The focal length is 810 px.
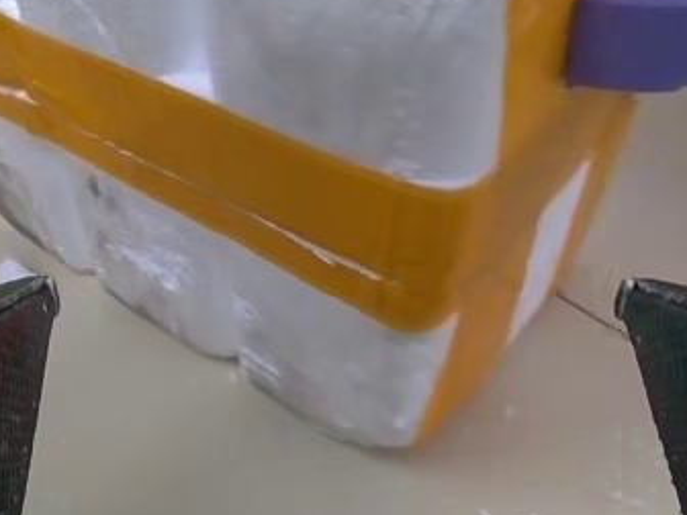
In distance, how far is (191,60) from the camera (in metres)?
0.191

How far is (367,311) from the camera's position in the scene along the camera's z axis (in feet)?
0.706

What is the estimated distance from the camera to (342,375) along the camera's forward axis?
24.7 centimetres

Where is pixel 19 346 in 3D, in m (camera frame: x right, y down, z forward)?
(-0.036, 0.010, 0.086)

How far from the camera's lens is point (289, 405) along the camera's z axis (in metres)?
0.292

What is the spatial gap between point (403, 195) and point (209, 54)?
56 mm

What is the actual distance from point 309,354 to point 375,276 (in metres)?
0.056

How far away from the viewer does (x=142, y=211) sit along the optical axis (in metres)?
0.255

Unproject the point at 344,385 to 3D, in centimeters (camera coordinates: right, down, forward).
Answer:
(0.0, 3.9, 25.0)

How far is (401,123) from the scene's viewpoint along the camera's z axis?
0.166 meters

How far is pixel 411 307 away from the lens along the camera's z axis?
0.207 metres

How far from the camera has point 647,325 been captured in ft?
0.335

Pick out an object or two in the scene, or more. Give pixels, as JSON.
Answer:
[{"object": "crate", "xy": [189, 295]}]

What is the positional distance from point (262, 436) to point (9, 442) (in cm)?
21.1

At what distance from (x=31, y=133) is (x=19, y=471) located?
0.680 feet
